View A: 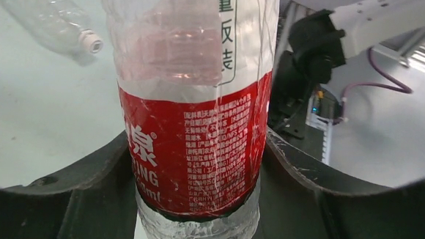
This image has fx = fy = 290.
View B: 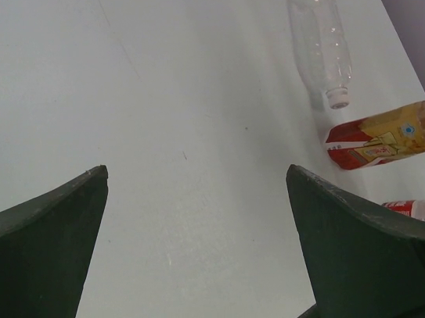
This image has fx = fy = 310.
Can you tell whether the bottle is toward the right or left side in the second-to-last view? left
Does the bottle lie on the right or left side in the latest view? right
